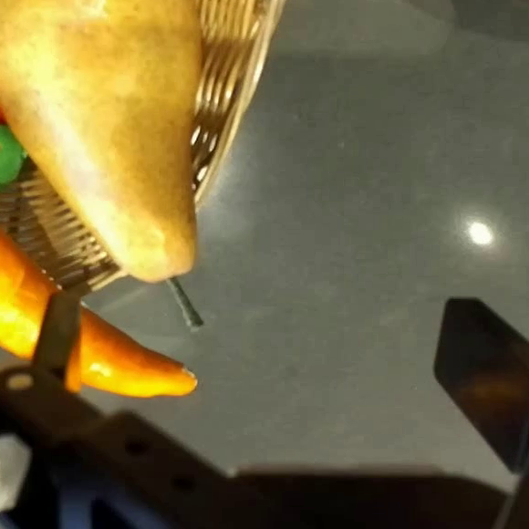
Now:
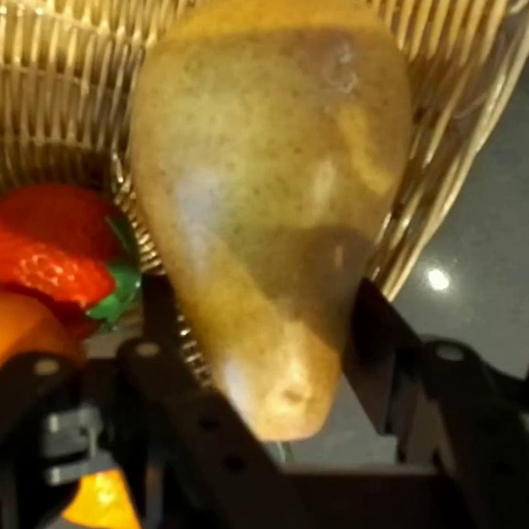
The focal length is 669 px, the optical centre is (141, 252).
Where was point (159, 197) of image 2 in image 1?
[5, 60]
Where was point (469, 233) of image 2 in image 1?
[344, 125]
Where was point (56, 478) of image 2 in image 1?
on the gripper
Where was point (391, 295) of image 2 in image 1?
[222, 153]
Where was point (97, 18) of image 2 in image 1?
out of view
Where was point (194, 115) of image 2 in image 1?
out of view
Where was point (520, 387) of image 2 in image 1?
on the gripper
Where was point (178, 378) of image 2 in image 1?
on the gripper
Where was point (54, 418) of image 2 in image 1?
on the gripper
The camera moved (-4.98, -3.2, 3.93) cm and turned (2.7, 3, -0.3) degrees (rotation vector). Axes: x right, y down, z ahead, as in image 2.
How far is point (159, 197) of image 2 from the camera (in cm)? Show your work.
Match in image 1: (5, 60)
Lens distortion: small
Without the rotation = (5, 60) rotated by (-2.7, -3, 0.3) degrees = (-29, 91)
Shift in x = -29 - 159 = -188 px
Pixels from centre = -29 - 141 = -170 px
Depth = (focal length * move right - pixels from centre * move ahead) / shift = (669 * (-4.98) - (-170) * 3.93) / (-188) = (-3331.62 - (-668.1)) / (-188) = -2663.52 / (-188) = 14.2 cm
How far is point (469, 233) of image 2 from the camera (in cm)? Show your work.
Match in image 1: (344, 125)
Lens distortion: small
Without the rotation = (344, 125) rotated by (-2.7, -3, 0.3) degrees = (305, 160)
Shift in x = 305 - 469 = -164 px
Pixels from centre = 305 - 141 = 164 px
Depth = (focal length * move right - pixels from centre * move ahead) / shift = (669 * (-4.98) - 164 * 3.93) / (-164) = (-3331.62 - 644.52) / (-164) = -3976.14 / (-164) = 24.2 cm
